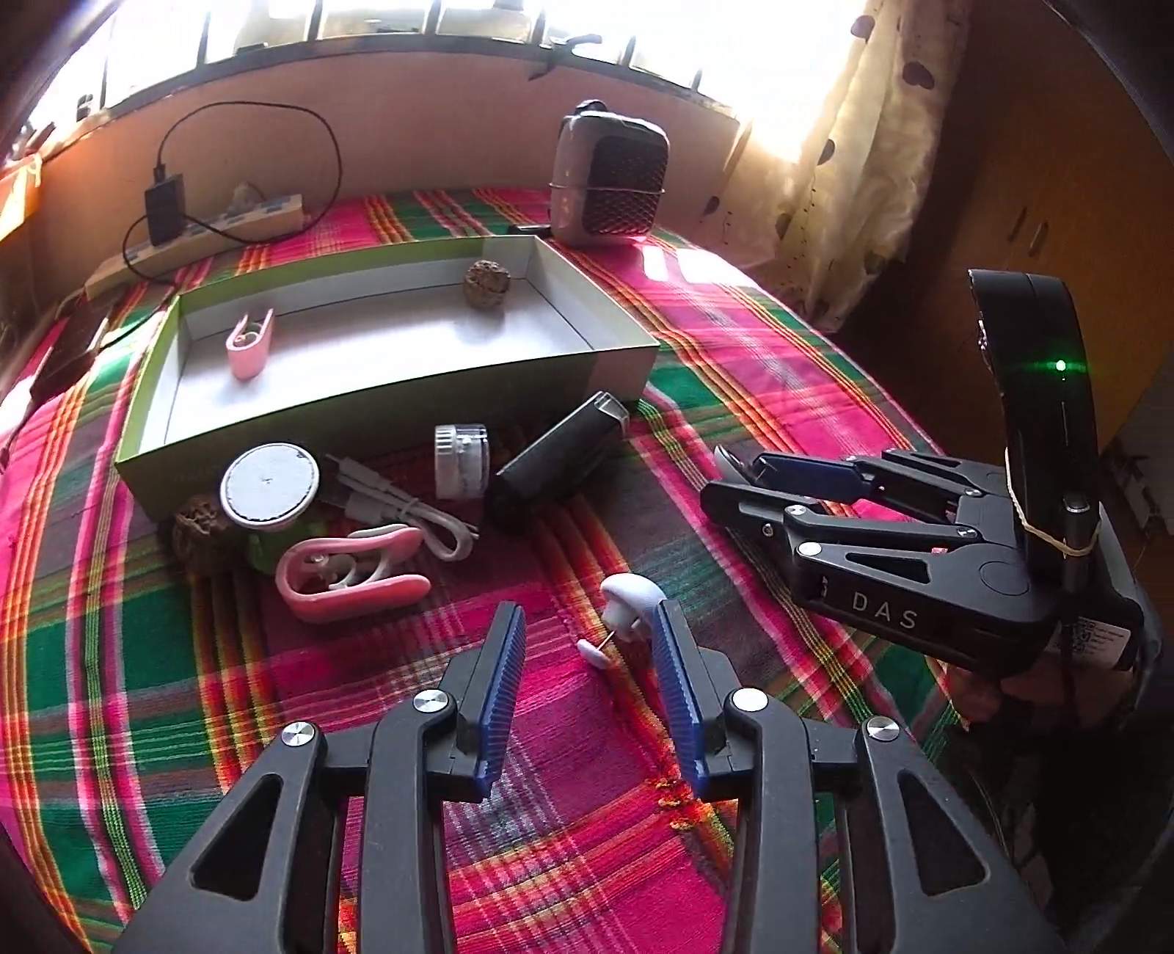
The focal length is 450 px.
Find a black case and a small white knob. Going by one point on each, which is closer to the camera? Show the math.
Black case: pixel (558, 459), depth ≈ 15.5 cm
Small white knob: pixel (629, 596), depth ≈ 13.0 cm
Comparison: 13.0 < 15.5
Closer: small white knob
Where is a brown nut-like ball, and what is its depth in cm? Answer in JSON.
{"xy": [486, 281], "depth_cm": 23.8}
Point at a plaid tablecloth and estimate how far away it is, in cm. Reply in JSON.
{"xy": [734, 353], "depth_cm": 29.5}
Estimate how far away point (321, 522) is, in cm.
14.1
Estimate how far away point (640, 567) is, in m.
0.165
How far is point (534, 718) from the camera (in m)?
0.122
